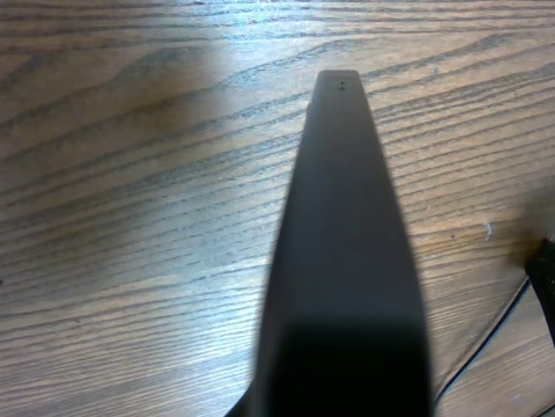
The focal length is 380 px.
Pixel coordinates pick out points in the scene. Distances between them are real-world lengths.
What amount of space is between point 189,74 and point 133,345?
0.532 feet

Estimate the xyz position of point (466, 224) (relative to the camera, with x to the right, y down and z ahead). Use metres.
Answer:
(0.138, 0.011, 0.261)

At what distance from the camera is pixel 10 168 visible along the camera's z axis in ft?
0.58

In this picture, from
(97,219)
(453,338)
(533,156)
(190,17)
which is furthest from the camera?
(453,338)

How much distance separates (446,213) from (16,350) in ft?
0.89

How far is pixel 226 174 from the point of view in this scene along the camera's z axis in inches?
7.91

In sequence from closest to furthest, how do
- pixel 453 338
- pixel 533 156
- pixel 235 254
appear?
pixel 235 254 → pixel 533 156 → pixel 453 338

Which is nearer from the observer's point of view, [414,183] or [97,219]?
[97,219]

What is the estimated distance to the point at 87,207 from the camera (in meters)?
0.19

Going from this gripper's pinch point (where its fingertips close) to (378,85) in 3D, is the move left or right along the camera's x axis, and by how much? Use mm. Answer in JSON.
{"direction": "right", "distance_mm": 47}

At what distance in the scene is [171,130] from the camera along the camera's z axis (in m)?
0.18

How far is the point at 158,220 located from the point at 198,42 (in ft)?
0.30

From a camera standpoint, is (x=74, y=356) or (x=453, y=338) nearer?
(x=74, y=356)

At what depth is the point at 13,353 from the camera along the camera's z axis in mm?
216

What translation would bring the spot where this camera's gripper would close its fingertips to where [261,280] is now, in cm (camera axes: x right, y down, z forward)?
(-1.7, 1.1, 14.3)

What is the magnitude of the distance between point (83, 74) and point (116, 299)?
11.9 centimetres

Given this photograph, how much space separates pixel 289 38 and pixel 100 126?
0.317ft

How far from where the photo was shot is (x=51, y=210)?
188mm

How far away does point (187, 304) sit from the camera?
23.1 centimetres

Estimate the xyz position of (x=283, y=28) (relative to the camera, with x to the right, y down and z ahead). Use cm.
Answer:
(0.3, -8.5, 17.7)

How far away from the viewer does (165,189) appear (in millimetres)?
197

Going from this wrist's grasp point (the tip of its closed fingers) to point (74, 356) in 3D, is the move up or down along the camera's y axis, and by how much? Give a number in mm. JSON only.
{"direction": "down", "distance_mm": 51}

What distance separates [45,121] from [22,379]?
0.15 meters

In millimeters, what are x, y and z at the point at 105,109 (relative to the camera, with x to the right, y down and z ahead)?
(-76, -44, 174)

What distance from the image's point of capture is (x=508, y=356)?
0.36 m

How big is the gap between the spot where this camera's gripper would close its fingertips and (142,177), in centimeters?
13.1

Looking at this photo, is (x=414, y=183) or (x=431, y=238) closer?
(x=414, y=183)
